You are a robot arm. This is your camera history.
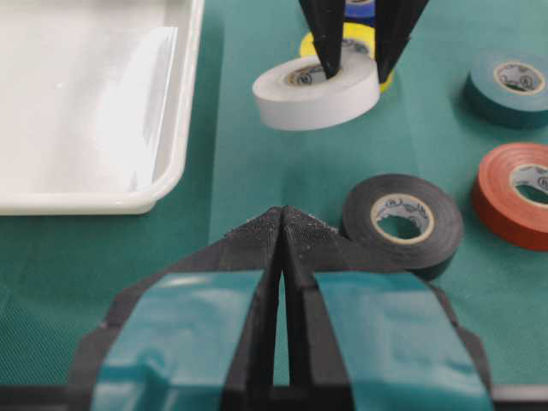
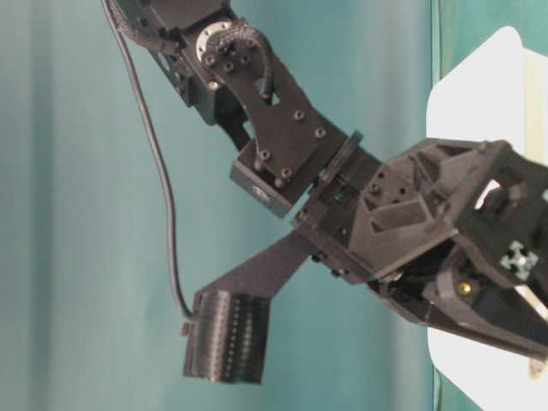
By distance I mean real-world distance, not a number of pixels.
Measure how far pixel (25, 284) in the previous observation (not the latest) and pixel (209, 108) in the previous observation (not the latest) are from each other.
approx. 7 inches
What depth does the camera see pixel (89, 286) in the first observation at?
approx. 12 inches
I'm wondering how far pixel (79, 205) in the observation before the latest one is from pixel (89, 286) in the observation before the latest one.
approx. 2 inches
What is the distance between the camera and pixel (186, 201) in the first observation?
approx. 14 inches
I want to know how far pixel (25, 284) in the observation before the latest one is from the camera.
approx. 12 inches
